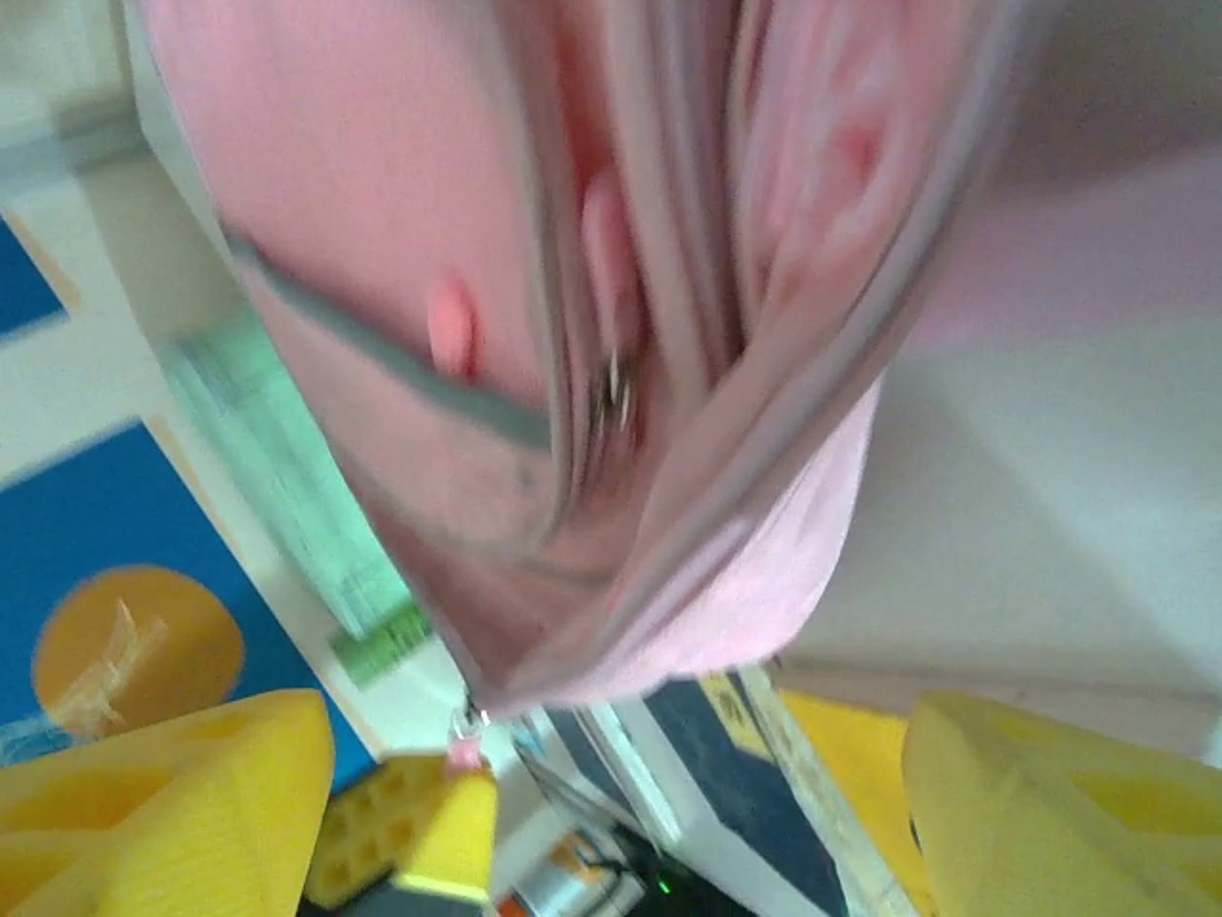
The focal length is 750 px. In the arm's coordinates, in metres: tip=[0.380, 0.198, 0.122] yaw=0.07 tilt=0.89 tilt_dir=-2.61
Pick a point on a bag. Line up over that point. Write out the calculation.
Bag: at (583, 258)
Where the gripper would land: (1038, 356)
Offset right in the image ~ -0.059 m
Offset up in the image ~ 0.021 m
Image right, in the arm's axes = (cos(yaw), sin(yaw)) = (cos(0.07), sin(0.07)) = (0.998, 0.070)
Image up, in the arm's axes = (-sin(yaw), cos(yaw)) = (-0.070, 0.998)
Move = offset right * image right + offset up * image up = -0.059 * (0.998, 0.070) + 0.021 * (-0.070, 0.998) = (-0.060, 0.017) m
New position = tip + move = (0.380, 0.198) + (-0.060, 0.017) = (0.320, 0.215) m
Distance to move = sqrt((-0.060)**2 + 0.017**2) = 0.062 m
Already lined up (within 0.02 m)? 0.062 >= 0.02, so no
